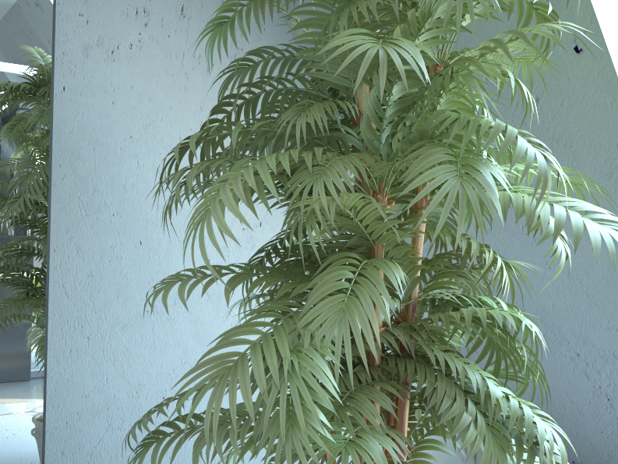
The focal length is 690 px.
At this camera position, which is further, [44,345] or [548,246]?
[548,246]

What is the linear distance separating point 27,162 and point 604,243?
1.75m

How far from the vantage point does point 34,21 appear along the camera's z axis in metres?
2.03

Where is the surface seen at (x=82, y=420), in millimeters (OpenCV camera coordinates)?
(-702, 584, 2103)

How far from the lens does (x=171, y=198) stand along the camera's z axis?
1457 millimetres

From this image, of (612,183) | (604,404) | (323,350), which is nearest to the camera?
(323,350)

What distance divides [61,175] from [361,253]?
1124 millimetres

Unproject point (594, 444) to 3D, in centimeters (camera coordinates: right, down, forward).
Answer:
(113, 84, 278)

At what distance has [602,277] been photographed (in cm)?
222

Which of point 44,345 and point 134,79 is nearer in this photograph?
point 44,345

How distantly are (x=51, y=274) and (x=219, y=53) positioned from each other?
91 centimetres

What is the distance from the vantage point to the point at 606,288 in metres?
2.24

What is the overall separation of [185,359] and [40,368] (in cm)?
48

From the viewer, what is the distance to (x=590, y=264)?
223 cm

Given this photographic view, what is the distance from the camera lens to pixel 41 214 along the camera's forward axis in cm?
205

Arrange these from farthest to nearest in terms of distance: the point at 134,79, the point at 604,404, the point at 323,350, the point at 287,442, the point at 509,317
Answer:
the point at 604,404 → the point at 134,79 → the point at 509,317 → the point at 323,350 → the point at 287,442

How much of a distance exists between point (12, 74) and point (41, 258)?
21.6 inches

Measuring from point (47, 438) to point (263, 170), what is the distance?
1.39 metres

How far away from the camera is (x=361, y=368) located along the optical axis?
1323 mm

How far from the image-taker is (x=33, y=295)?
2031 millimetres

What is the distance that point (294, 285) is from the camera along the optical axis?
4.09 ft

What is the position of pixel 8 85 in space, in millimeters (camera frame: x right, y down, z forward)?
(-879, -428, 1987)

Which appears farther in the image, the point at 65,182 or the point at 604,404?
the point at 604,404
